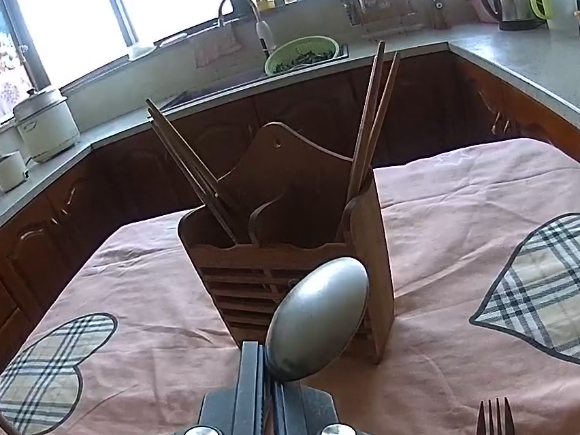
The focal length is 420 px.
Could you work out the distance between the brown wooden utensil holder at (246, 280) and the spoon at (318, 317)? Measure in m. 0.23 m.
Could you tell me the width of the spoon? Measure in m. 0.02 m.
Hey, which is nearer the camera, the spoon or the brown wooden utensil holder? The spoon.
